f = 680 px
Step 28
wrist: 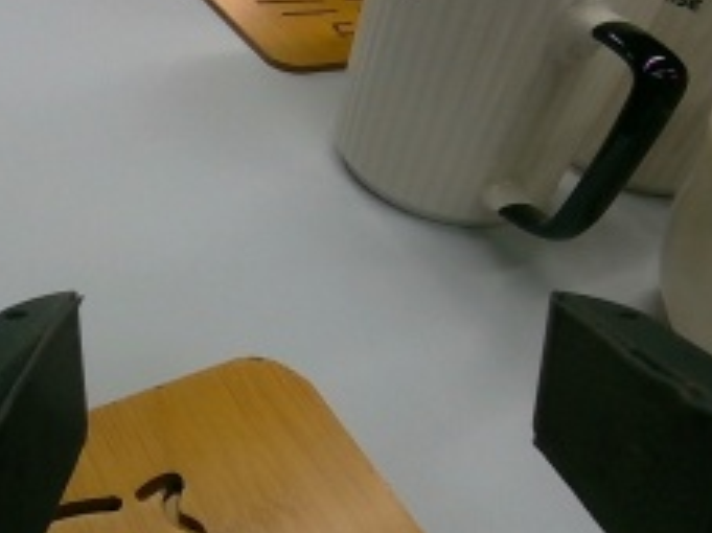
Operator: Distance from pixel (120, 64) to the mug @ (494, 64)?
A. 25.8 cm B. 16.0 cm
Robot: B
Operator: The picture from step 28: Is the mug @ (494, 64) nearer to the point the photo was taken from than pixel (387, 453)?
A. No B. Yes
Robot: A
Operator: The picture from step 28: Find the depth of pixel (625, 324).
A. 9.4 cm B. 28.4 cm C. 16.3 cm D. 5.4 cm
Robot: A
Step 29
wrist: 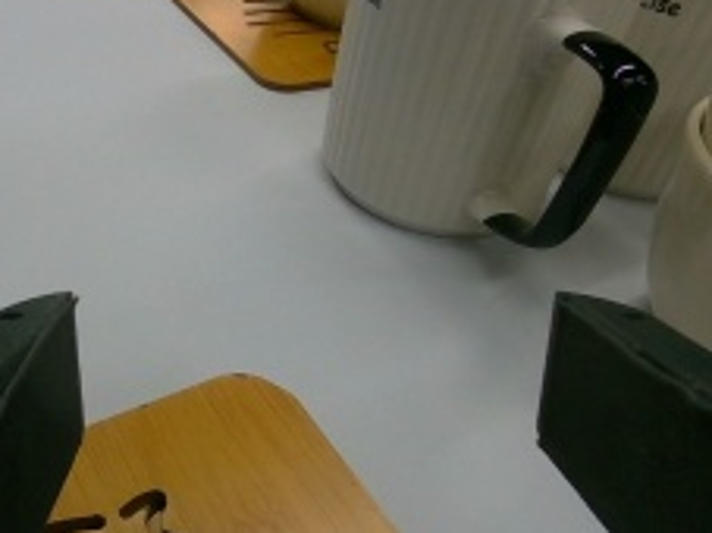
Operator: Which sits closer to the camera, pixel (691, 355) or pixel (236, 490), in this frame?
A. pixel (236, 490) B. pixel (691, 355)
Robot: B
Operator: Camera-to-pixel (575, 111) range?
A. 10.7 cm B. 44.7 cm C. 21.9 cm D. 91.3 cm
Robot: C
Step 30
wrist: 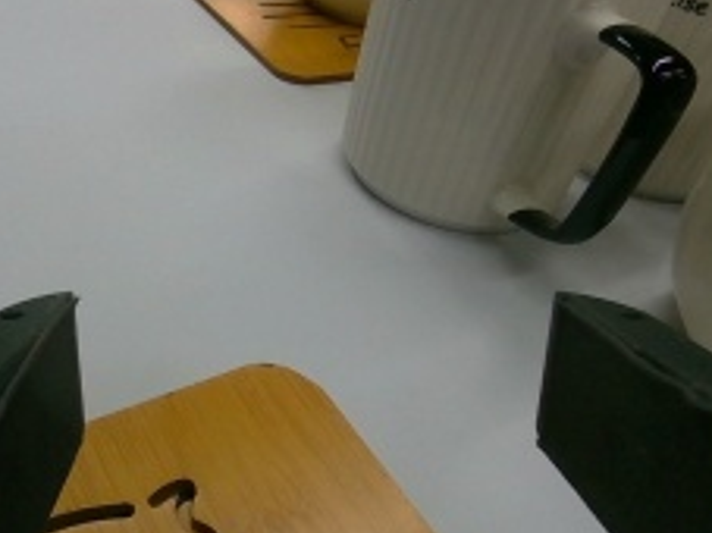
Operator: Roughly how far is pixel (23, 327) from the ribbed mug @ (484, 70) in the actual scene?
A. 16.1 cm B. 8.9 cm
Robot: A
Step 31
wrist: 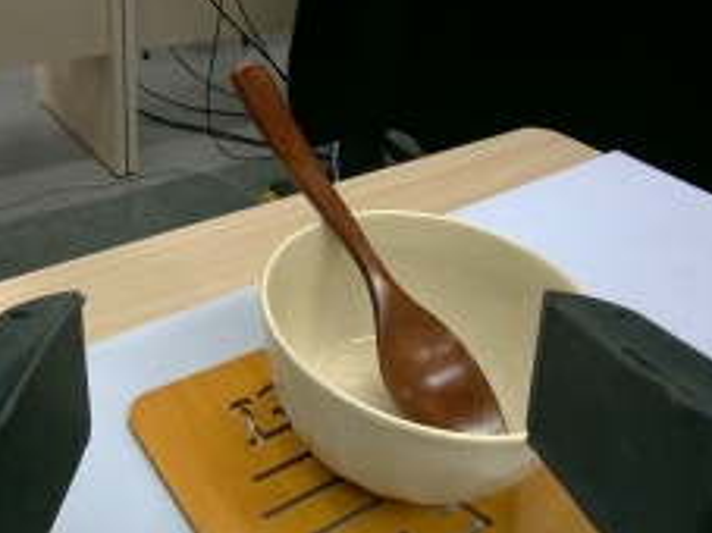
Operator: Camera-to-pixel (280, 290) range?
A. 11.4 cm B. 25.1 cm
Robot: B
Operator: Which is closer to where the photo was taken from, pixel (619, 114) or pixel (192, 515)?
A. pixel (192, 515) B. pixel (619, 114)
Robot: A
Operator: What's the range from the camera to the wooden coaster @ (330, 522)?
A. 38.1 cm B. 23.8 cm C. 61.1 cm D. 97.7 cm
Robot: B
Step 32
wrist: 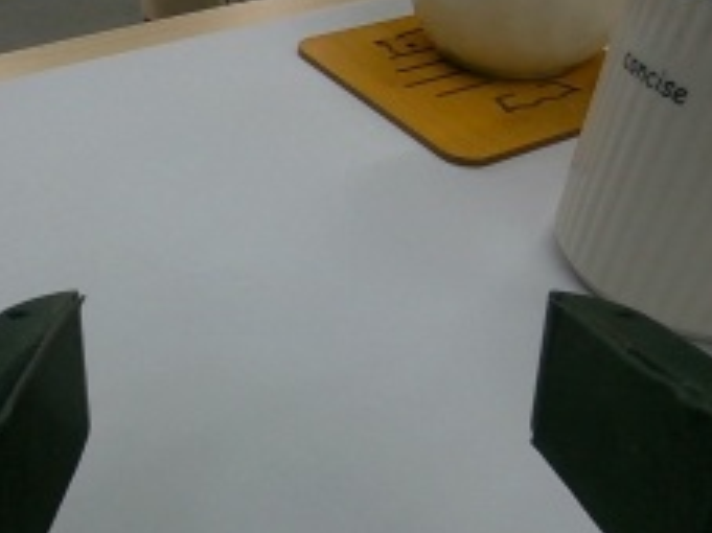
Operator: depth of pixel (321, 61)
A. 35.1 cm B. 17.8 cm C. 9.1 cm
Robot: A
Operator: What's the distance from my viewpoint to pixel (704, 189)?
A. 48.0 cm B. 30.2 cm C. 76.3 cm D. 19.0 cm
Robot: D
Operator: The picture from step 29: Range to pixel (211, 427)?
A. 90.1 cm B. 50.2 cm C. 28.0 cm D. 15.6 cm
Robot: D
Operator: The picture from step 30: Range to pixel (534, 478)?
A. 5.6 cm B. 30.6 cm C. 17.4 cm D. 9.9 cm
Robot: C
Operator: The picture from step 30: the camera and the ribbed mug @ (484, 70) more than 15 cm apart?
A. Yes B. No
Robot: A
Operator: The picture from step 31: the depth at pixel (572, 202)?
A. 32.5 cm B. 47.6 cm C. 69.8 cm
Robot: B
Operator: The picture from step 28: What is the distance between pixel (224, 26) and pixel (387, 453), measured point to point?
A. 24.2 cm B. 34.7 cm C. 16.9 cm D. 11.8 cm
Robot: A
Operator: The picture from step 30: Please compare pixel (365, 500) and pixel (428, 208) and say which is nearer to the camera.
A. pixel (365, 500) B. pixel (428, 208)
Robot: A
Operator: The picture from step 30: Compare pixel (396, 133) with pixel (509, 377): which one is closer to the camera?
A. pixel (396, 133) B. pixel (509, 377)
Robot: B
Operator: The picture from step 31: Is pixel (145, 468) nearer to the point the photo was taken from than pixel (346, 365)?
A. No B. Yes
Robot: B
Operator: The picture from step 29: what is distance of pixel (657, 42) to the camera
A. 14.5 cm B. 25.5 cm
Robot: B
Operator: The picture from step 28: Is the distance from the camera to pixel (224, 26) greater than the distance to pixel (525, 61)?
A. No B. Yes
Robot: B
